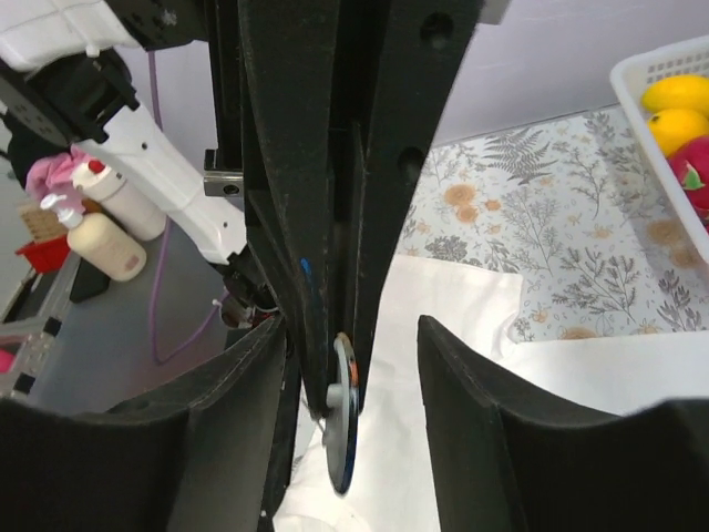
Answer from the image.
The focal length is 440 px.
What is the distance between the camera and the small pale stud located at x=332, y=394? Tell me briefly. The small pale stud located at x=332, y=394 has a depth from the camera of 117 mm.
What is the distance between the camera and point x=249, y=225? Tell me briefly. Point x=249, y=225 has a depth from the camera of 167 mm.
What is the distance between the camera and point x=479, y=348? Tell me briefly. Point x=479, y=348 has a depth from the camera of 510 mm.
What is the distance between the camera and point x=202, y=299? Tell me briefly. Point x=202, y=299 has a depth from the camera of 714 mm.
What is the distance between the camera and point x=293, y=298? Tell me briefly. Point x=293, y=298 has a depth from the camera of 149 mm.
